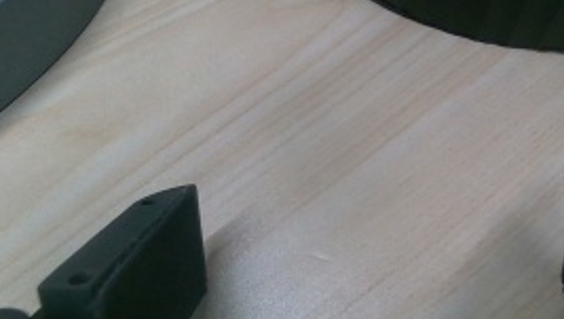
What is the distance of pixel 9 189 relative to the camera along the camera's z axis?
122 millimetres

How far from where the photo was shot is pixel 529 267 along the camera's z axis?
96 mm

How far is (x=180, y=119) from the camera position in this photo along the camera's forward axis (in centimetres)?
12.8

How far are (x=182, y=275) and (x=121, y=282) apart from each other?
18 mm

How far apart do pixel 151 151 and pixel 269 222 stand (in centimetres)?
3.8

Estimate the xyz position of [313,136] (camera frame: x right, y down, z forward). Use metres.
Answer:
(0.009, -0.006, 0.121)

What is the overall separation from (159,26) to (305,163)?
0.067 meters

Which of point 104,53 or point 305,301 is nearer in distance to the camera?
point 305,301

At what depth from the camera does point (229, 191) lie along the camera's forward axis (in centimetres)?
11.5

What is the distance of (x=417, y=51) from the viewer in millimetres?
133

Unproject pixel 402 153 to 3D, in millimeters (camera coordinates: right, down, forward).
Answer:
(31, -2, 115)

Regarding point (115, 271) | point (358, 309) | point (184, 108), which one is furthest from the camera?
point (184, 108)

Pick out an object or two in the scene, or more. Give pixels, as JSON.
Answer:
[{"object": "ring", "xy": [1, 45]}]

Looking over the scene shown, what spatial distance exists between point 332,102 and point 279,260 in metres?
0.047

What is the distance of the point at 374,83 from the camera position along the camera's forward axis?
128mm

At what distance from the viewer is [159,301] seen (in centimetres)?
7.4

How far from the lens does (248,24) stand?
145 millimetres

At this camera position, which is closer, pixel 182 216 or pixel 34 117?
pixel 182 216
